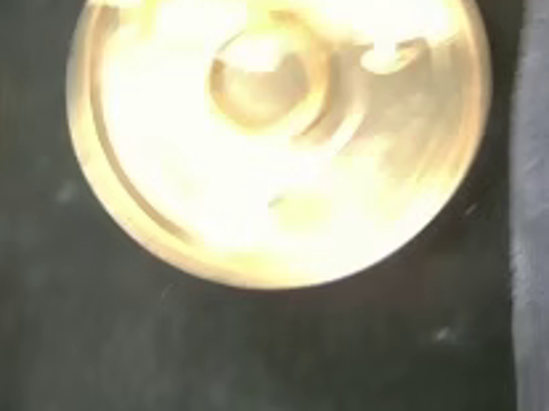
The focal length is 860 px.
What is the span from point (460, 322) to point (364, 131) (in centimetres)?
6.9

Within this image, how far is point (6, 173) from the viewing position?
0.183 metres

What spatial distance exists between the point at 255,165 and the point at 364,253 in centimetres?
2.3

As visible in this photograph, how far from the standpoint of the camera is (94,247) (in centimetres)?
18.9

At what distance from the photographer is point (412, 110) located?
13.8 cm

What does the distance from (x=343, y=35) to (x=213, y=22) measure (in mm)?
20

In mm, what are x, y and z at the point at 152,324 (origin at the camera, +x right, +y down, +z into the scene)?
(-27, 26, 195)

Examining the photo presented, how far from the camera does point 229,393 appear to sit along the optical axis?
0.659 ft

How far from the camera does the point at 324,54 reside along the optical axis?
134mm

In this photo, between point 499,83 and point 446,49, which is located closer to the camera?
point 446,49

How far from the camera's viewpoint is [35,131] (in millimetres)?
179

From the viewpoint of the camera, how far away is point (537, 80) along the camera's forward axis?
0.511ft

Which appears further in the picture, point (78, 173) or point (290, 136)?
point (78, 173)

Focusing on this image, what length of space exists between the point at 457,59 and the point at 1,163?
100 mm

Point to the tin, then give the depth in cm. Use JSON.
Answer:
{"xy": [277, 83], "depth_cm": 13.6}

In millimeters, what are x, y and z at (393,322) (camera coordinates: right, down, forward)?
(26, 25, 192)

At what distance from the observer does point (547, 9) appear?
0.150m
